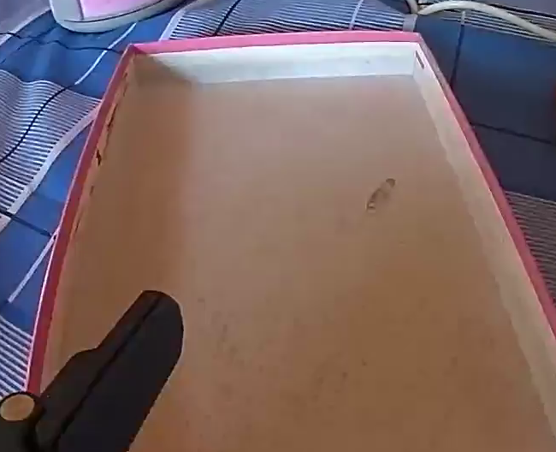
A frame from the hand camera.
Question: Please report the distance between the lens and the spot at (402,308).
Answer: Close to 21.0 centimeters.

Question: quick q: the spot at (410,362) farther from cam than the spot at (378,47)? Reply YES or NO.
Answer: NO

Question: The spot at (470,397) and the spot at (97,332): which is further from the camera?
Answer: It would be the spot at (97,332).

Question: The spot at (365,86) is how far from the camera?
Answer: Close to 30.7 centimeters.

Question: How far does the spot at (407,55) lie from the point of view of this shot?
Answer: It's 30.3 centimeters away.

